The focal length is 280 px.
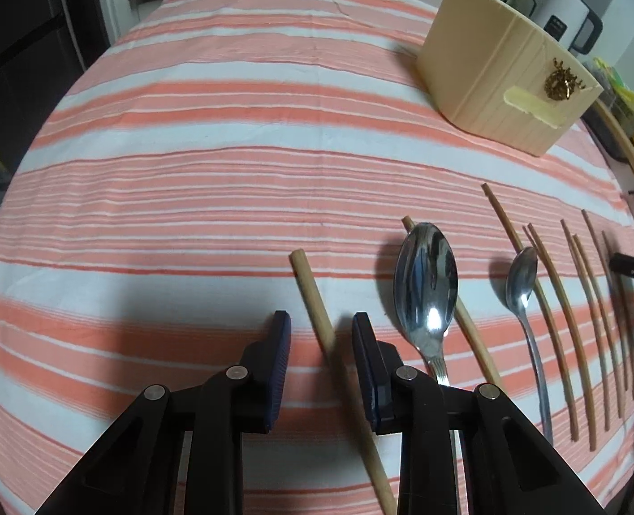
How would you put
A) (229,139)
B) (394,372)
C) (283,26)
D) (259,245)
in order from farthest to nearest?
(283,26) → (229,139) → (259,245) → (394,372)

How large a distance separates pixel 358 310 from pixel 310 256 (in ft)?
0.12

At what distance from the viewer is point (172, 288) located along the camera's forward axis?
12.5 centimetres

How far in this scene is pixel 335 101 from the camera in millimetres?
191

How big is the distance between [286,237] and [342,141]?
82 mm

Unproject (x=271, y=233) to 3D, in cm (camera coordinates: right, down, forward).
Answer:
(-2.4, -1.3, 14.4)

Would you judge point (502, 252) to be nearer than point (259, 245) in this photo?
No

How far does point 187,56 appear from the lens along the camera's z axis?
0.646 feet

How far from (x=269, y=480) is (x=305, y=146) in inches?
7.52

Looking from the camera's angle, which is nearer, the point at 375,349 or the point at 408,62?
the point at 375,349

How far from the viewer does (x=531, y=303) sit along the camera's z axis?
0.15m

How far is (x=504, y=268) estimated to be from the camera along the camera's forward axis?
0.16m

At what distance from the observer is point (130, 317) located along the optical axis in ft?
0.38

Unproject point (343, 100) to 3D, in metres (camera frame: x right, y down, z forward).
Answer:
(0.021, -0.123, 0.193)

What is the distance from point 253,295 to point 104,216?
0.11m

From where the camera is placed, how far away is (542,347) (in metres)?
0.14

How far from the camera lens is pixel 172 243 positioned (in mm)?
133

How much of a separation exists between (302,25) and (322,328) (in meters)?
0.33

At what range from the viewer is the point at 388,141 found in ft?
0.60

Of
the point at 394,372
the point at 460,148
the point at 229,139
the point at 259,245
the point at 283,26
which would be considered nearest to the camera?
the point at 394,372

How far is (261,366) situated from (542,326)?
0.632ft

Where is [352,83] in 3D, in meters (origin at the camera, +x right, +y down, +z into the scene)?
(0.031, -0.151, 0.205)

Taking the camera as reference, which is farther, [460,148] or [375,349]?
[460,148]
